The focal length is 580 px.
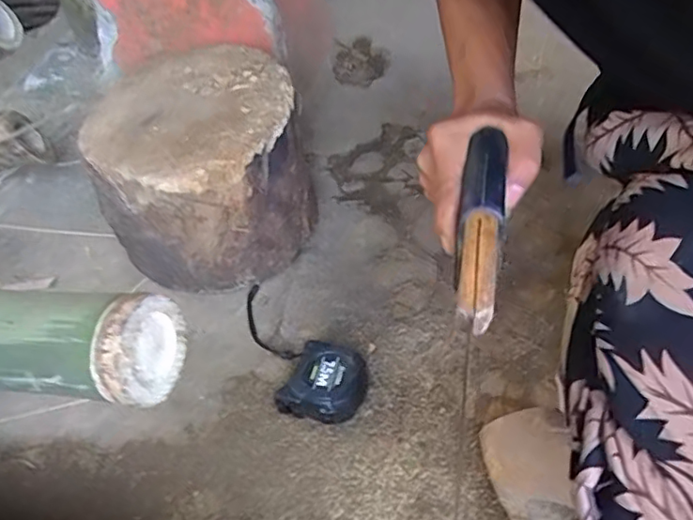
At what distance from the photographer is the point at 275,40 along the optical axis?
0.803 metres

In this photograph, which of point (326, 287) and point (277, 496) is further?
point (326, 287)

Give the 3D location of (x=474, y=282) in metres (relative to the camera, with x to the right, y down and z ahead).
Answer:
(0.072, 0.012, 0.324)

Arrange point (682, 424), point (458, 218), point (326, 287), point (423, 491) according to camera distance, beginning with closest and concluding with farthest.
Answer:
point (682, 424) < point (458, 218) < point (423, 491) < point (326, 287)

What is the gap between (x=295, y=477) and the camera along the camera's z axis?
0.571 m

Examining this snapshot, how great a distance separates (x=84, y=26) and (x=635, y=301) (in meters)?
0.922

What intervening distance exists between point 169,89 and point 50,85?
40.8 cm

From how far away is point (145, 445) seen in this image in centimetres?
59.7

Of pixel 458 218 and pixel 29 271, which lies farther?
pixel 29 271

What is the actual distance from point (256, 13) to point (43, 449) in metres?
0.589

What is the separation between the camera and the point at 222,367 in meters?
0.649

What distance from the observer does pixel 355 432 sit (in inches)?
23.69

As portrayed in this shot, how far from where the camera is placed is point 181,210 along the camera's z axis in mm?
607

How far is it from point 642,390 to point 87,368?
0.334 m

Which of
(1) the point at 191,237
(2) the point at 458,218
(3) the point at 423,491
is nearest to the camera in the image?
(2) the point at 458,218

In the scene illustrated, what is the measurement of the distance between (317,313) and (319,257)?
0.086 metres

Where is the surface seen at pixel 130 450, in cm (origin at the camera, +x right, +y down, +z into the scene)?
(-22.2, 19.5, 59.4)

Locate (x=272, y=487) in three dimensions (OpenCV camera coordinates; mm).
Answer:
(-72, 222, 565)

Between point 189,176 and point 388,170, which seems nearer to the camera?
point 189,176

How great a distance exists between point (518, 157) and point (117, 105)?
481mm

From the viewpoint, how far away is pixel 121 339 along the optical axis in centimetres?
36.4

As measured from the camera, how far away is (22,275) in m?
0.716

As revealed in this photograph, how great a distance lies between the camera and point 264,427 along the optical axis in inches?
23.88
